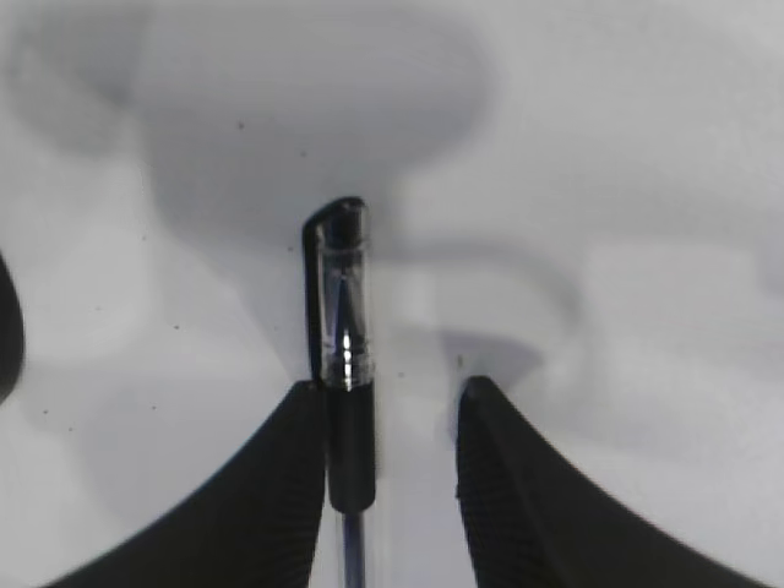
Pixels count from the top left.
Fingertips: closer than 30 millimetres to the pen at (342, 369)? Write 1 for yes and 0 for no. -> 1
